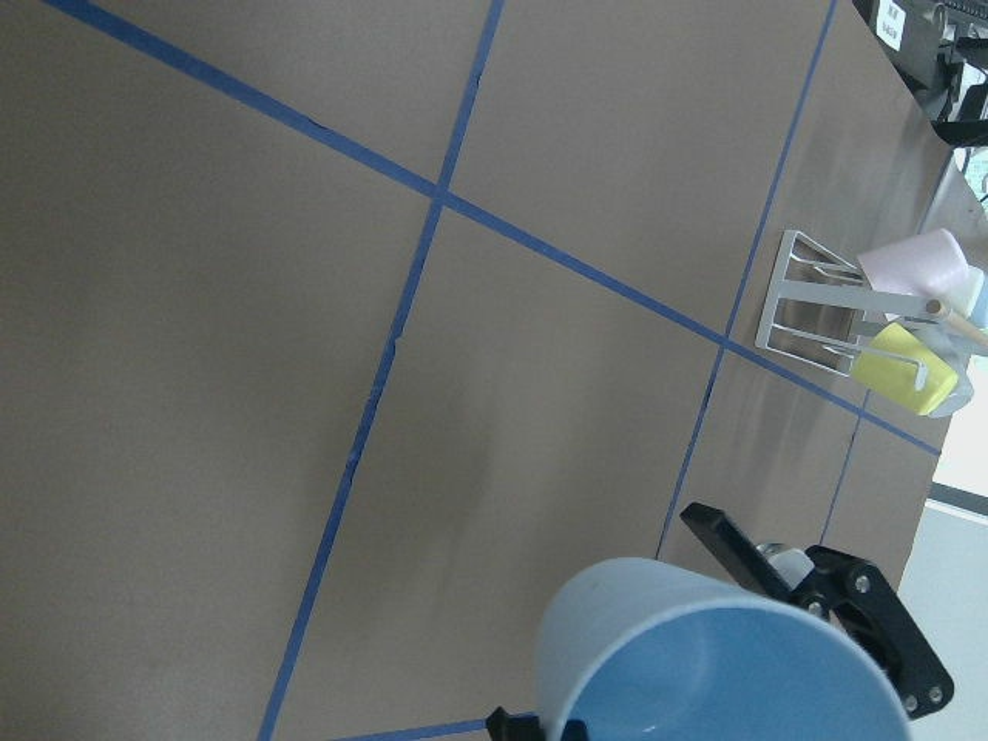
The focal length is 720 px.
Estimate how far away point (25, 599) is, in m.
0.367
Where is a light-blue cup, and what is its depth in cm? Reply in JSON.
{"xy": [625, 625], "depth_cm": 20.4}
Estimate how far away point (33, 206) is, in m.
0.337
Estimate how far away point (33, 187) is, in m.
0.335
